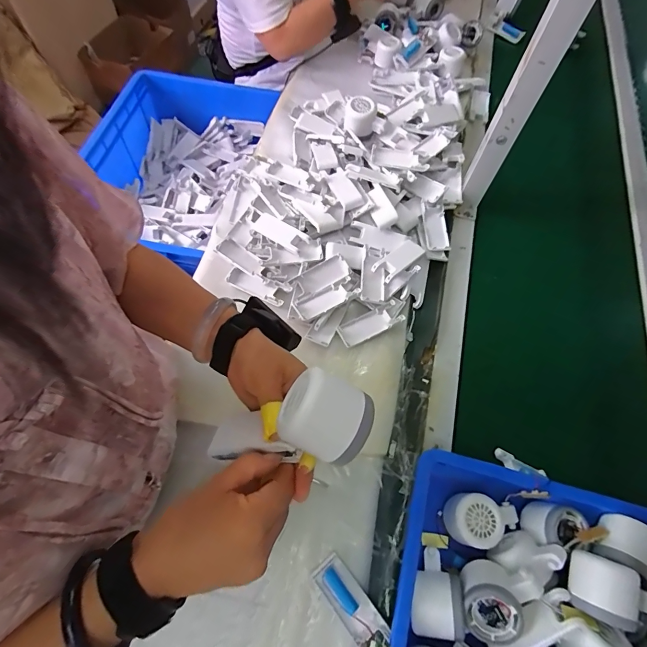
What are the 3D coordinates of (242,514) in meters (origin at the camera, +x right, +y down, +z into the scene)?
(-0.054, 0.126, 0.247)

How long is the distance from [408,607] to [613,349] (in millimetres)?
584

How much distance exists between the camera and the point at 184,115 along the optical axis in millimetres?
994

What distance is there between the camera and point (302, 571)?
0.45 meters

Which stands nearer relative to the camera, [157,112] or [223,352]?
[223,352]

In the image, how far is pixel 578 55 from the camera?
0.98 meters

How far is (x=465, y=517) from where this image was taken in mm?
436

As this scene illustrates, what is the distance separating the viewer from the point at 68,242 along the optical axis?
10.25 inches

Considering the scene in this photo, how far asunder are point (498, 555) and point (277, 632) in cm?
26.7

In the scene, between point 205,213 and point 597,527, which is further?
point 205,213

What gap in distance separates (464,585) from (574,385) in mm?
499

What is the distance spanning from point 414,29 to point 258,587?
115.4 cm

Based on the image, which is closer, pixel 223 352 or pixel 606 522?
pixel 223 352

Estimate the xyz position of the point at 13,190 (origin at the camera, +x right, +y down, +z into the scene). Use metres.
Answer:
(-0.185, -0.079, 0.223)

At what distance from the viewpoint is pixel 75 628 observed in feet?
0.74

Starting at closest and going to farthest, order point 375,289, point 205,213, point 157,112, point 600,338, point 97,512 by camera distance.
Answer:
1. point 97,512
2. point 375,289
3. point 600,338
4. point 205,213
5. point 157,112

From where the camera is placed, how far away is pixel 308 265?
61.0 cm

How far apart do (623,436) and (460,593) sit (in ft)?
1.69

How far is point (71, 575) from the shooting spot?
24.9 cm

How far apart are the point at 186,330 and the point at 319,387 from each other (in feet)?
0.58

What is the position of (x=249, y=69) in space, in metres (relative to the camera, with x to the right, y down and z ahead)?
(-0.197, -0.679, 0.998)

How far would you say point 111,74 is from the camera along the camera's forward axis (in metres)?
1.70

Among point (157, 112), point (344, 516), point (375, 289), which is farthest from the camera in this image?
point (157, 112)
